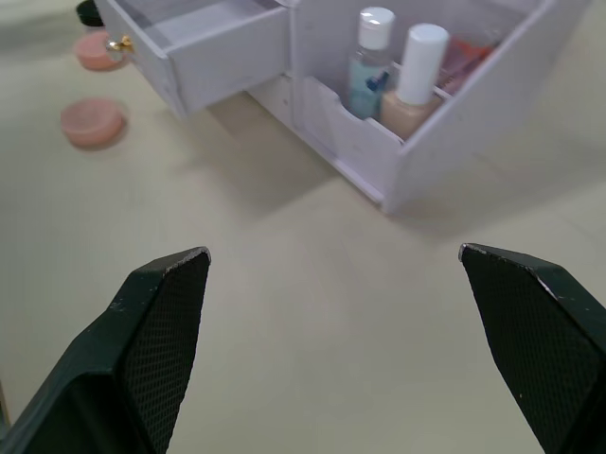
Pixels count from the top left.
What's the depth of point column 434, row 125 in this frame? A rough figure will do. 0.22 m.
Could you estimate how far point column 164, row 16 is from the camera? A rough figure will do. 0.32 m.
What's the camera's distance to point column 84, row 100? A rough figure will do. 0.35 m.
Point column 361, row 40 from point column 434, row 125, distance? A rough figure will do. 0.08 m.
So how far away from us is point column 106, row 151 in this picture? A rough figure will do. 0.33 m.
